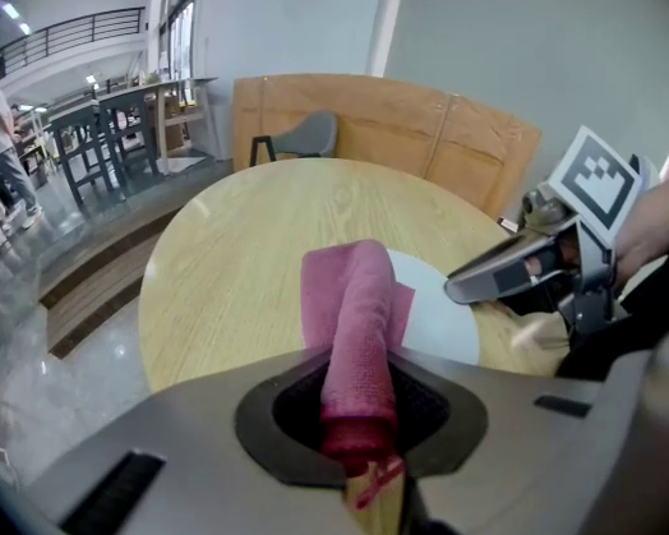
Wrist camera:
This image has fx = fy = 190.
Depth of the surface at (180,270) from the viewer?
17.5 cm
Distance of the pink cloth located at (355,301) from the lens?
11.2 cm
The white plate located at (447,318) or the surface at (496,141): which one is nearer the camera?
the white plate located at (447,318)
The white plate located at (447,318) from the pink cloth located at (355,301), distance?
11.4 cm
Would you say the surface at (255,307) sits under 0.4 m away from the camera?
yes
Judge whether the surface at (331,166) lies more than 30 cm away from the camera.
yes
